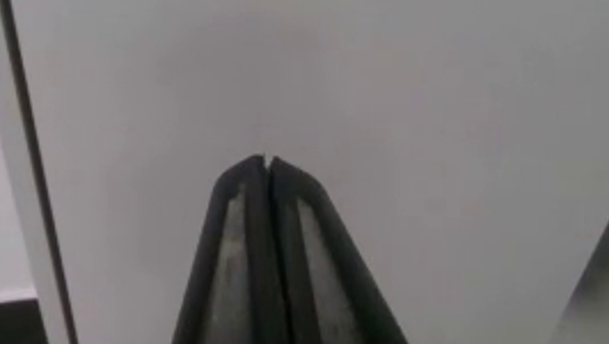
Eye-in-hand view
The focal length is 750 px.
**Point (95, 294) is how far from the camera? Roughly is fine.**
29 cm

**What is the Euclidean distance between point (431, 108) and point (607, 290)? Roughly is fine.**
47 cm

**Give me the range from the camera to point (413, 255). Roughly is fine.**
30 cm

**dist point (40, 134) to point (95, 294)? Roughly is fine.**
8 cm

**Could you work out the distance between point (413, 255) and point (410, 152)? Roughly is fine.**
5 cm

